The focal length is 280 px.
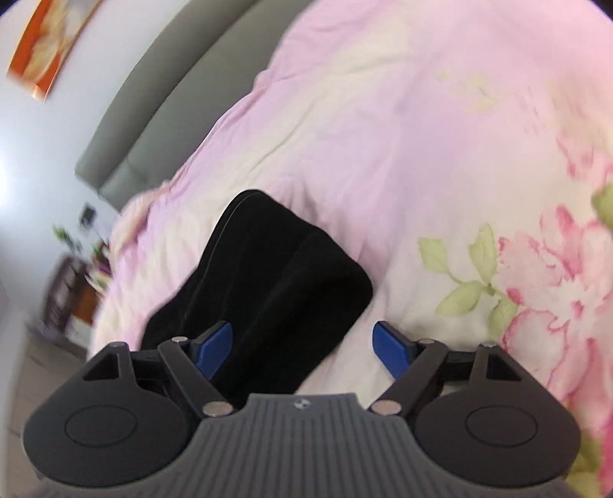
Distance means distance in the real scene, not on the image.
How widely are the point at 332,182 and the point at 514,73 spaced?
194mm

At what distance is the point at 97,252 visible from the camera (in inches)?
58.69

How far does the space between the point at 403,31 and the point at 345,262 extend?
35.2 cm

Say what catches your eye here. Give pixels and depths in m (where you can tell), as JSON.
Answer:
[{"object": "pants", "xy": [268, 260]}, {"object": "blurred dresser", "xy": [72, 283], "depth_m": 1.414}, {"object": "headboard", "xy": [160, 95], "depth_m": 0.902}]

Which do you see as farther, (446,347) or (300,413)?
(446,347)

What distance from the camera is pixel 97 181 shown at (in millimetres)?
1112

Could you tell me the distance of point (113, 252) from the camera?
85.1cm

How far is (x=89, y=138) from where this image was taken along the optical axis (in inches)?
41.46

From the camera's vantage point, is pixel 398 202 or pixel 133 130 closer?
pixel 398 202

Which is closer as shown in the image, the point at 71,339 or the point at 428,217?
the point at 428,217

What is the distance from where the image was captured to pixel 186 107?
0.910m

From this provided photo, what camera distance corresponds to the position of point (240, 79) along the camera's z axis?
33.13 inches

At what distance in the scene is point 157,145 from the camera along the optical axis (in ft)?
3.253

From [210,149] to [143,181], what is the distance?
1.959 feet

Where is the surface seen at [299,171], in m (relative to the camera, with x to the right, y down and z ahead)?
(-0.005, -0.098, 0.327)

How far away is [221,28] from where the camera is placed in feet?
2.500

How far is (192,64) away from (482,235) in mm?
1144

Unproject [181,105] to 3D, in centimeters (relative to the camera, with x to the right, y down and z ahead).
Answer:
(-47.3, -57.3, 90.8)
